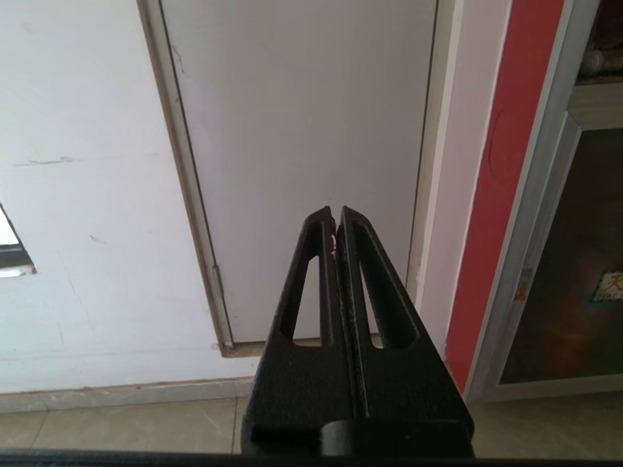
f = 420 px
What's nearer the camera in this picture, the point at (28, 408) or the point at (285, 255)?
A: the point at (285, 255)
B: the point at (28, 408)

A

What's nearer the camera in this picture, the point at (264, 45) or the point at (514, 431)?
A: the point at (264, 45)
B: the point at (514, 431)

A

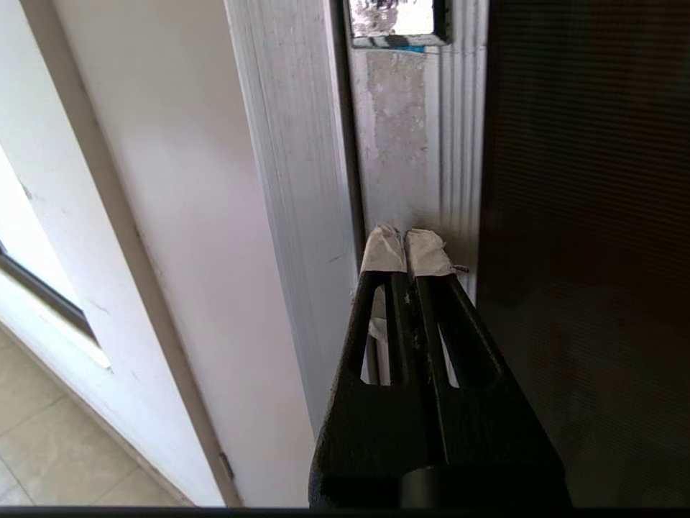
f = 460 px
What's nearer the camera in this picture, the point at (183, 367) or the point at (46, 474)?
A: the point at (46, 474)
B: the point at (183, 367)

B

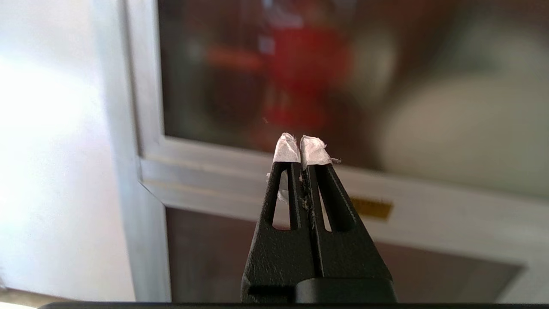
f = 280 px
What's nearer the camera in this picture, the point at (230, 292) or the point at (257, 193)?
A: the point at (257, 193)
B: the point at (230, 292)

A

